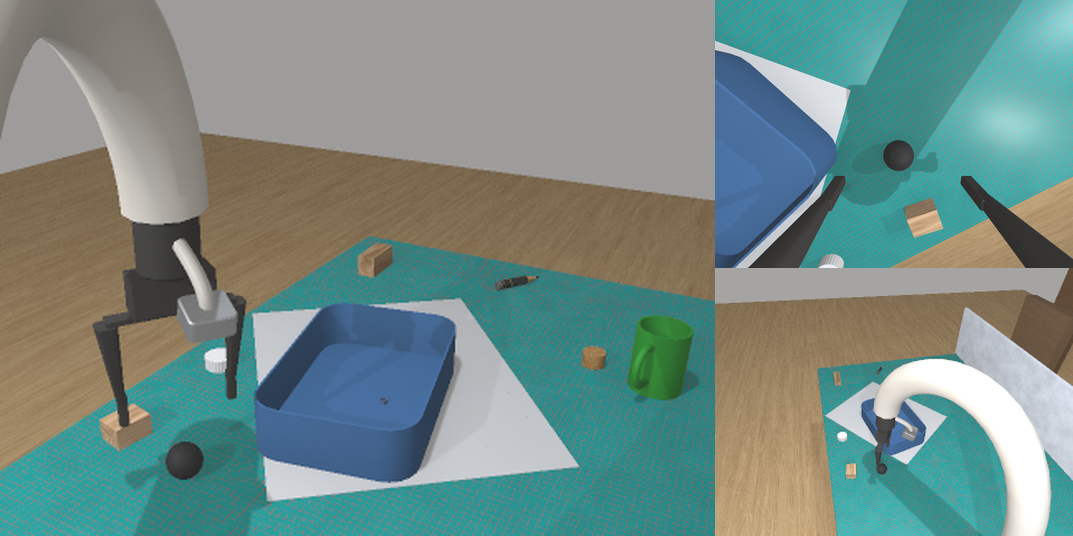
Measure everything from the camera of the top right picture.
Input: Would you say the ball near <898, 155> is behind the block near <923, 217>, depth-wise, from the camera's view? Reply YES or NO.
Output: NO
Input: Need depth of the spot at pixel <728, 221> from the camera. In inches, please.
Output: about 9.6 inches
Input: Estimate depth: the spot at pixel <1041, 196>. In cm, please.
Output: about 136.6 centimeters
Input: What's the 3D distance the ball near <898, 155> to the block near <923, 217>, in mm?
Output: about 107 millimeters
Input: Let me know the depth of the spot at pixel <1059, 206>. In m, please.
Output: about 1.401 meters
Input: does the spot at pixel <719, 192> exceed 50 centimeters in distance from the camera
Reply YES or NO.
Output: NO
